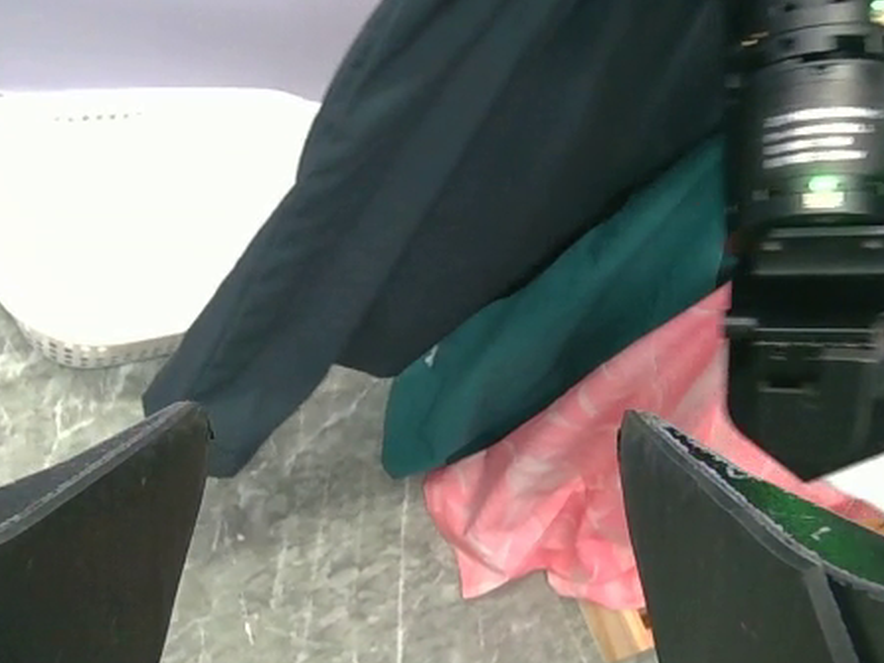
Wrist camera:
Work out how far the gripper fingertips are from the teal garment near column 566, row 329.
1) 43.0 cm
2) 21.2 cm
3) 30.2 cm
1

